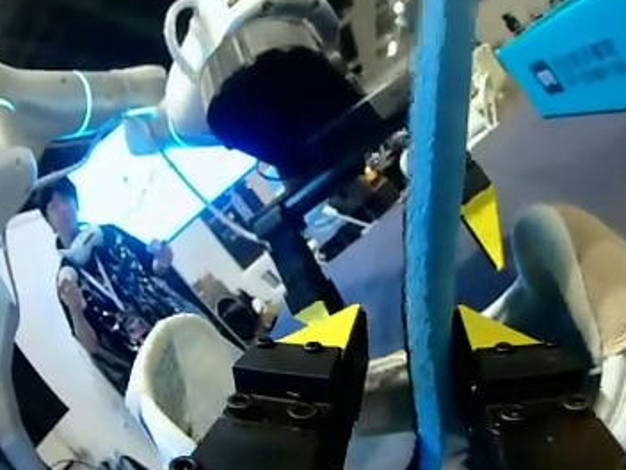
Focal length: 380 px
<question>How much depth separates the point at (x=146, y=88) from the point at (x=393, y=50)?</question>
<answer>about 605 cm</answer>
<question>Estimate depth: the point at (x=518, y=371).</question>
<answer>about 7 cm</answer>
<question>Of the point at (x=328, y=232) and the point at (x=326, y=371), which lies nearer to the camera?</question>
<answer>the point at (x=326, y=371)</answer>
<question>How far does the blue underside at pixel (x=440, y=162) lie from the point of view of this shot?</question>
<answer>about 7 cm</answer>
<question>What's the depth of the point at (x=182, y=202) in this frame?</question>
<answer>about 184 cm</answer>
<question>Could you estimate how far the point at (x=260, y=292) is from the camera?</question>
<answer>about 477 cm</answer>
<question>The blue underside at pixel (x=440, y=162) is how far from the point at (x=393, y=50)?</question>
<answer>about 764 cm</answer>
